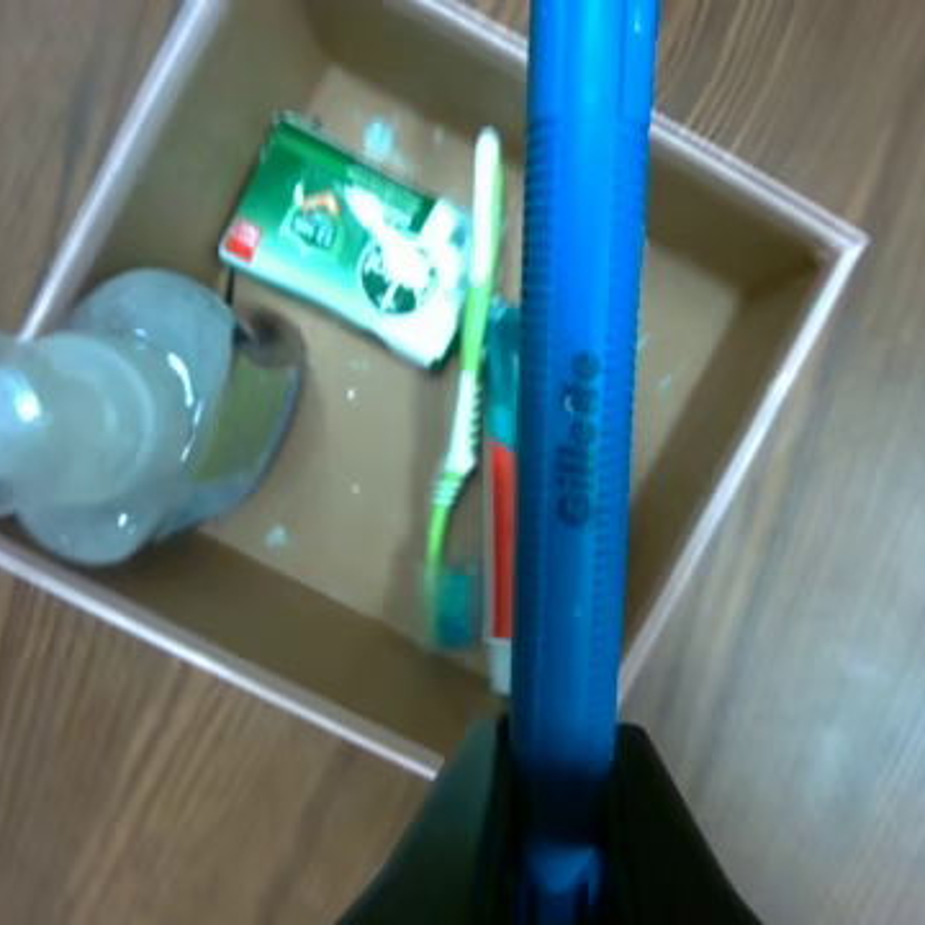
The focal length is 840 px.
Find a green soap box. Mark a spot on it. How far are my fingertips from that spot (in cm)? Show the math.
Where the fingertips would meet: pixel (542, 759), depth ≈ 9.5 cm
Green soap box: pixel (350, 240), depth ≈ 29.0 cm
Forward = object depth - fingertip depth = 29.0 - 9.5 = 19.5 cm
Right of the fingertips ≈ -6.9 cm
Down from the fingertips ≈ -11.2 cm
Straight-line distance = √(forward² + right² + down²) = √(19.5² + (-6.9)² + (-11.2)²) = 23.5 cm
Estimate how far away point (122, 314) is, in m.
0.216
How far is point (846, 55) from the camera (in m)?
0.325
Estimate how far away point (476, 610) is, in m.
0.323
